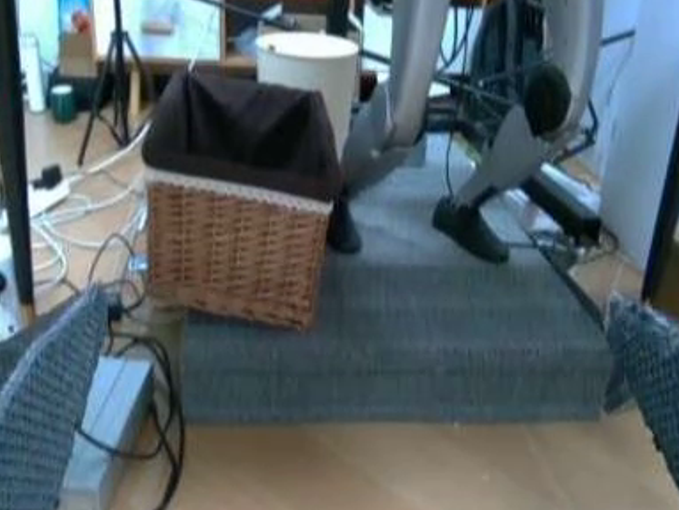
<question>Tell me which of point (396, 38) and point (614, 225) is more distant from the lens.</question>
<answer>point (614, 225)</answer>
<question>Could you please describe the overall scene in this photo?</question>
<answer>A woven basket with a dark brown liner sits on a grey fabric-covered platform in a cluttered indoor space. Behind it are a white container and what look like the grey legs and black feet of a machine. Cables lie on the wood-toned floor to the left, and two grey textured gripper fingers show at the lower edges.</answer>
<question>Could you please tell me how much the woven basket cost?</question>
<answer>Sorry, the photo can't show that.</answer>
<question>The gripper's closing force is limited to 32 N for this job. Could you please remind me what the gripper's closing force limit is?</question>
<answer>The closing force limit is 32 N.</answer>
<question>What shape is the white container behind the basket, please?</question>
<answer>Roughly cylindrical.</answer>
